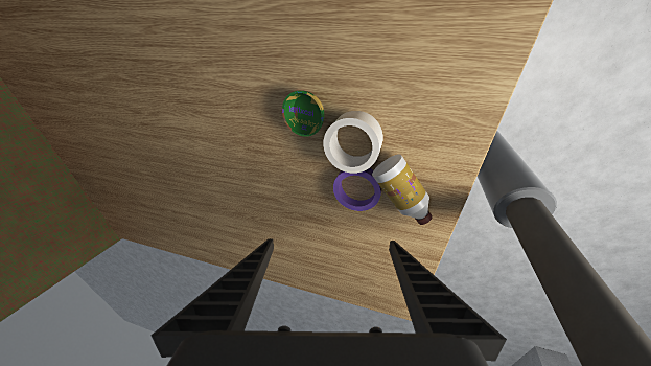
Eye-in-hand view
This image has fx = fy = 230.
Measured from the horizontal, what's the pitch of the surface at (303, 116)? 1 deg
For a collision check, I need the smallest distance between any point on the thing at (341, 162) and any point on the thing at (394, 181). 0.017 m
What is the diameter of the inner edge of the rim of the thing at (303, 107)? 0.072 m
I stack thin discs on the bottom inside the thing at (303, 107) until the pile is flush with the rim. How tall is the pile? 0.025 m
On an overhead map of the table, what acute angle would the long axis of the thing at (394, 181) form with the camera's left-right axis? 49 deg
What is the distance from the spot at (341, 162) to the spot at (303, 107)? 0.125 m
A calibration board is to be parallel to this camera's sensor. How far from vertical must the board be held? 54 deg
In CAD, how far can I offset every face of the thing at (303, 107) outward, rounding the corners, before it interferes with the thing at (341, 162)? 0.015 m
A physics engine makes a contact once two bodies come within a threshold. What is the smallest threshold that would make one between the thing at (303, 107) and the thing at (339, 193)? 0.092 m
